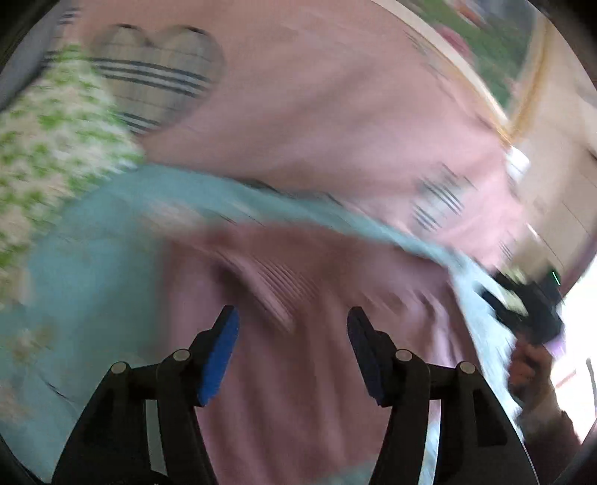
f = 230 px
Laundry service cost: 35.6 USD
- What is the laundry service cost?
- 35.6 USD
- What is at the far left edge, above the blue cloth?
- A green and white patterned pillow
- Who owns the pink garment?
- The photo doesn't show who owns it, so I can't tell.
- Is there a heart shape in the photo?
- Yes, a plaid one
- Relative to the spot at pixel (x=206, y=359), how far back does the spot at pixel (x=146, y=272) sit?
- 5 in
